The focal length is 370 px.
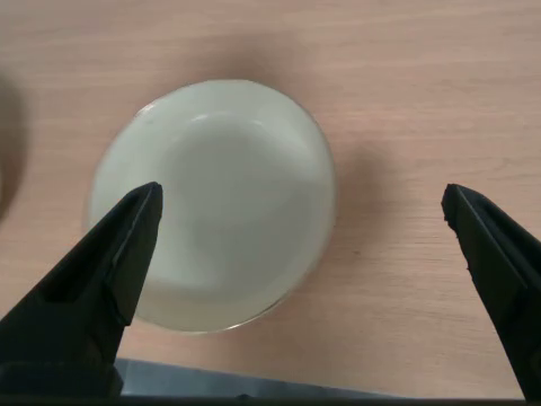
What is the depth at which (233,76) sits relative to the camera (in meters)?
0.258

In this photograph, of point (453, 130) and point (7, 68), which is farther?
point (7, 68)

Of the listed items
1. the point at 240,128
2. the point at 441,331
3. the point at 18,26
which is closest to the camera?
the point at 441,331

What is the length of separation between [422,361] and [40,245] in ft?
0.766

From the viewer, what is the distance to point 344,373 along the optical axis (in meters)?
0.174

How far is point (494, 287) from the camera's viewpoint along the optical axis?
0.092 m

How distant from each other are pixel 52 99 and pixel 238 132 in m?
0.162

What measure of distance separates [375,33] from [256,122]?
0.102 metres

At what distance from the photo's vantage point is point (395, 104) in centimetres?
22.2

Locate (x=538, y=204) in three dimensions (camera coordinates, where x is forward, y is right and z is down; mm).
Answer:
(183, 135, 1)

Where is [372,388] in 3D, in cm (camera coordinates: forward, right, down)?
(17.0, 4.7, 8.6)

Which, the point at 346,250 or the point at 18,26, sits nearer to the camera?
the point at 346,250

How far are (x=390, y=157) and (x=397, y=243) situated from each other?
0.051 m

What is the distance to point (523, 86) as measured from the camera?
20.9cm

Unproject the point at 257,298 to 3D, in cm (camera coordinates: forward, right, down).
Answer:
(19.3, -0.7, 5.0)

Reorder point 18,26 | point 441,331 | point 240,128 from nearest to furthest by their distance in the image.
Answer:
point 441,331, point 240,128, point 18,26

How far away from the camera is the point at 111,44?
29.8 cm

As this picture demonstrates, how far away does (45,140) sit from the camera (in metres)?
0.273

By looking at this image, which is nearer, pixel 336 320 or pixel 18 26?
pixel 336 320

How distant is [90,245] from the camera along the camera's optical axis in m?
0.089

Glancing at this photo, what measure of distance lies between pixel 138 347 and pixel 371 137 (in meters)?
0.179

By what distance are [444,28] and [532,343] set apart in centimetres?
22.0

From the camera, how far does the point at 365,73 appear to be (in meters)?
0.235
